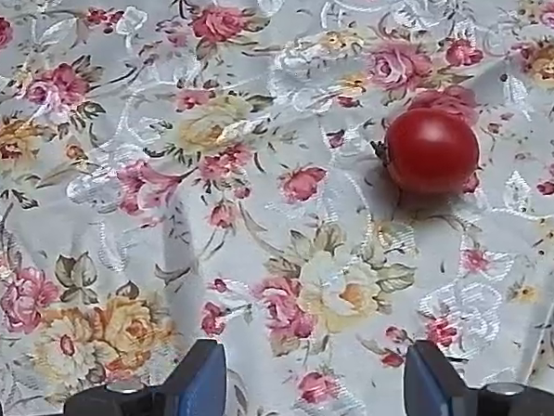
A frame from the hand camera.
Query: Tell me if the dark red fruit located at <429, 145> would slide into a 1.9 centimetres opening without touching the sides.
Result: No.
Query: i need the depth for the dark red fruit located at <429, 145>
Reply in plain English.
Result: Relative to the camera, the dark red fruit located at <429, 145> sits at a depth of 25.2 centimetres.
